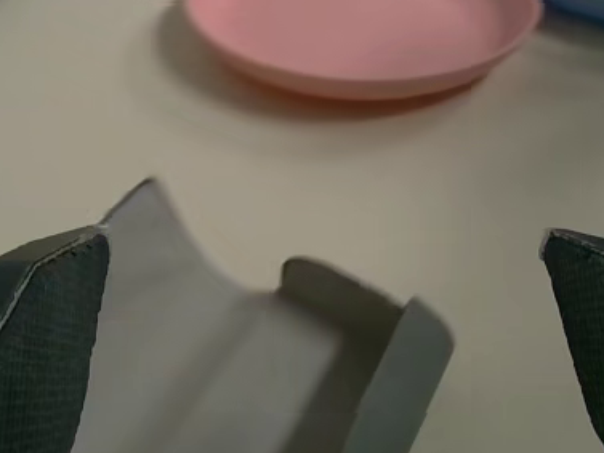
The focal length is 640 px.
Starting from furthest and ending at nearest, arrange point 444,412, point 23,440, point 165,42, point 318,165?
point 165,42, point 318,165, point 444,412, point 23,440

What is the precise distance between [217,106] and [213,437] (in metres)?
0.17

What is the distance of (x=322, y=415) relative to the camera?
0.19 m

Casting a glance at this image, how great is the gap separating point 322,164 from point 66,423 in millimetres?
207

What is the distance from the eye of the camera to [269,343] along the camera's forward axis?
211mm

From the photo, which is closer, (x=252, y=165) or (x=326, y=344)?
(x=326, y=344)

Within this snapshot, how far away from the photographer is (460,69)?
294 millimetres

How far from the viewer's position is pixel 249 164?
27.9 cm

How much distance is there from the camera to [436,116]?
30.4 cm

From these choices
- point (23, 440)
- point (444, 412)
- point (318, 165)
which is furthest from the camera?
point (318, 165)

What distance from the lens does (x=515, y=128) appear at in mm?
297

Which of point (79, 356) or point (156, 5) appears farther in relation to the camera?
point (156, 5)

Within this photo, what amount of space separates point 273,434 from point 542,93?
0.723ft

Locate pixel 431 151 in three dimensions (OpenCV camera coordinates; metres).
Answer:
(0.058, -0.034, 0.285)

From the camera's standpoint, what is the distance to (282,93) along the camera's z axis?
31.8cm

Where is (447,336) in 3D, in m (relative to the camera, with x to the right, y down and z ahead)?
(0.046, 0.035, 0.206)

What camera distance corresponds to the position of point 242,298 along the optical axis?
0.22 m

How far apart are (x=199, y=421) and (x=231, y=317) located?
0.126 feet

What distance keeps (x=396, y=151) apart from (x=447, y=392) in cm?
12.2

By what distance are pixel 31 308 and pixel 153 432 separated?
0.422 ft

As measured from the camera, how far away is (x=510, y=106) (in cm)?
30.9

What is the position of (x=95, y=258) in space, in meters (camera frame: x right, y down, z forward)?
(-0.031, 0.005, 0.095)

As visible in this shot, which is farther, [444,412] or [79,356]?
[444,412]
